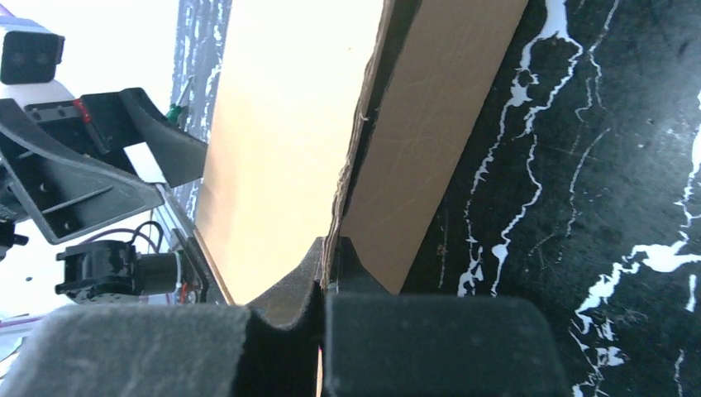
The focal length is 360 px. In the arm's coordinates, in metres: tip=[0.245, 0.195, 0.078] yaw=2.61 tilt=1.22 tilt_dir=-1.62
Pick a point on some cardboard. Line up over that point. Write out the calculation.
Cardboard: at (288, 177)
Spot straight below the gripper: (385, 243)
Offset right in the picture ~ -0.045 m
Offset up in the picture ~ 0.035 m
Picture right, in the arm's axes = (cos(yaw), sin(yaw)) = (cos(2.61), sin(2.61)) = (-0.862, 0.507)
Picture up, in the arm's axes = (-sin(yaw), cos(yaw)) = (-0.507, -0.862)
Move = offset right * picture right + offset up * picture up = -0.045 * (-0.862, 0.507) + 0.035 * (-0.507, -0.862) = (0.021, -0.053) m
Goal = tip + move = (0.245, 0.195) + (0.021, -0.053) = (0.266, 0.142) m
Distance to move = sqrt(0.021**2 + (-0.053)**2) = 0.057 m
Lined up already (within 0.02 m)? 0.057 >= 0.02, so no
